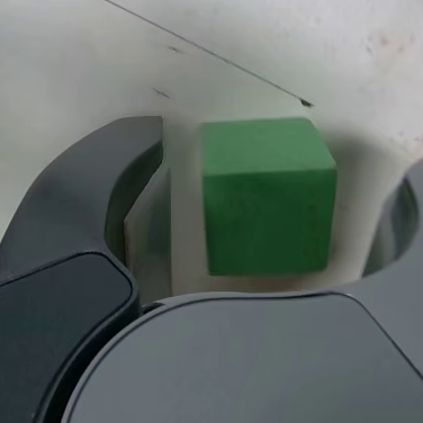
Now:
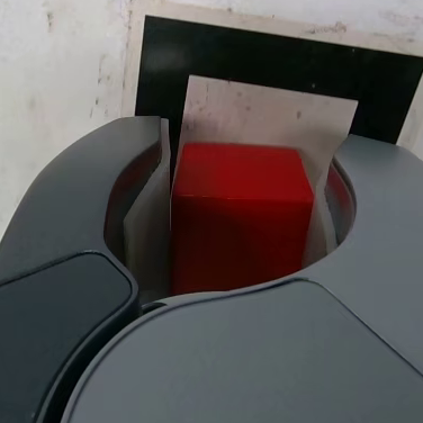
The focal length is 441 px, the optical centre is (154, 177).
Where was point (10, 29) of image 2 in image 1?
out of view
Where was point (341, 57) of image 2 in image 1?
out of view
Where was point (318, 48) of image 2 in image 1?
out of view
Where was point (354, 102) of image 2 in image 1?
out of view
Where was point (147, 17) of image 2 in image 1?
out of view
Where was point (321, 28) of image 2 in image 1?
out of view
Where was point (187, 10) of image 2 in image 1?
out of view
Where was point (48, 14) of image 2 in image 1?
out of view
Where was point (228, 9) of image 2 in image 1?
out of view
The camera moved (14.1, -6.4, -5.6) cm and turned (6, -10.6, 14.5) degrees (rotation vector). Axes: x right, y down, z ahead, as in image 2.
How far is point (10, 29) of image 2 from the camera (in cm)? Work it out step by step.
Match in image 1: out of view, so can't triangulate
Depth by eye ≈ 15.8 cm
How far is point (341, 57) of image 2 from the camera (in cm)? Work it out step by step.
Match in image 1: out of view, so can't triangulate
Depth by eye ≈ 14.9 cm
